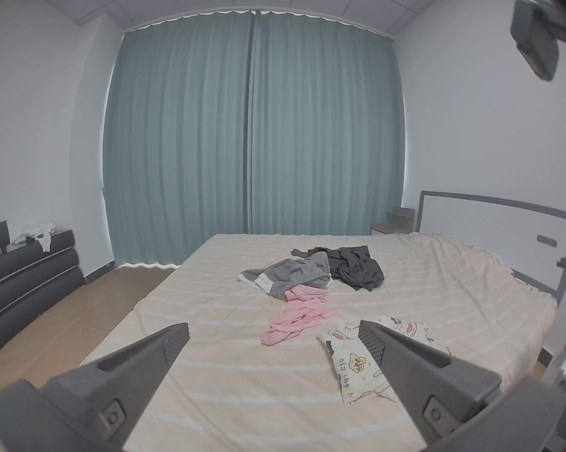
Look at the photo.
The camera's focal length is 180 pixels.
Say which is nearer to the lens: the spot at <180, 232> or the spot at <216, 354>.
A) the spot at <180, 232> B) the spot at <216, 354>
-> B
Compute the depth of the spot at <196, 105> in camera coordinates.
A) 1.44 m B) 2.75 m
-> A
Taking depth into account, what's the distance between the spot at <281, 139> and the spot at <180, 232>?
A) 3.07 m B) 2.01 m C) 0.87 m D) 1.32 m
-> D
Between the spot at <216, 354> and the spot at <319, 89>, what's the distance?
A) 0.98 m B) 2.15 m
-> B
